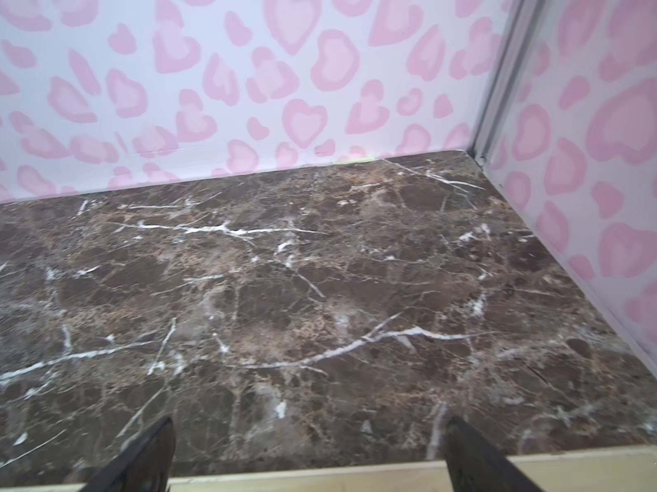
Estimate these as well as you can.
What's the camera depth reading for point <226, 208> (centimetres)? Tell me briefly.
About 39.7 cm.
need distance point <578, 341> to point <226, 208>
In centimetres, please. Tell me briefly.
They're about 41.3 cm apart.
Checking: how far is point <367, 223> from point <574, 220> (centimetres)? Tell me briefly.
roughly 25.2 cm
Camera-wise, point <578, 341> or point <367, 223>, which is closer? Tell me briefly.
That would be point <578, 341>.
